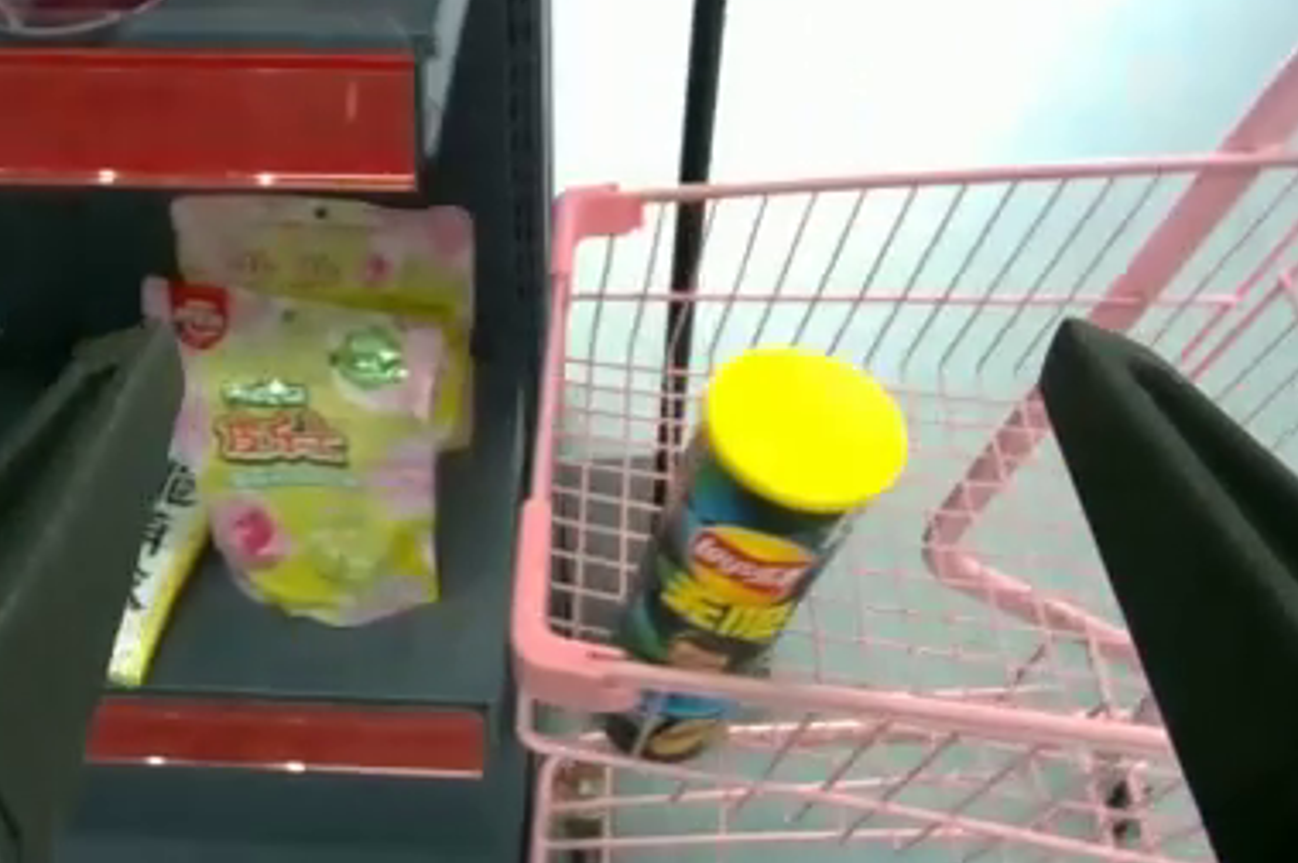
[request] Find the true width of the yellow lid seen at (803, 416). (Unit: cm)
[reply] approximately 7.0 cm
[request] Tell me the distance from the viewpoint to the yellow lid seen at (803, 416). (Unit: cm)
[reply] approximately 38.1 cm
